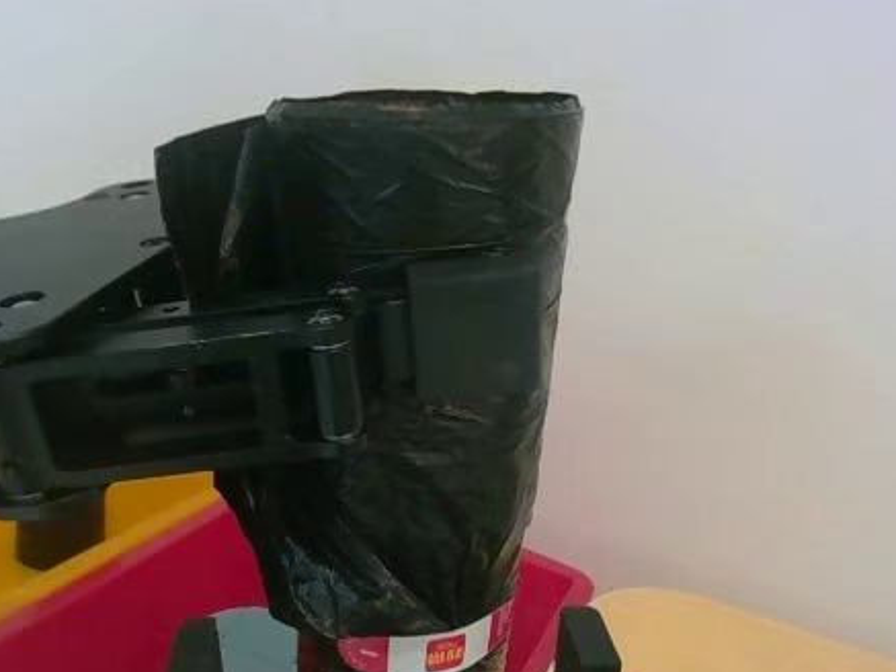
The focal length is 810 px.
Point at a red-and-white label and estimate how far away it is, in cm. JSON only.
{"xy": [394, 658], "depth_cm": 13.5}
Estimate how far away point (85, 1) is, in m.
0.516
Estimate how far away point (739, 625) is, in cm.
37.2
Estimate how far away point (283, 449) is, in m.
0.105
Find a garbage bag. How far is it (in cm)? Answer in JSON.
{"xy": [388, 537], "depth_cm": 12.4}
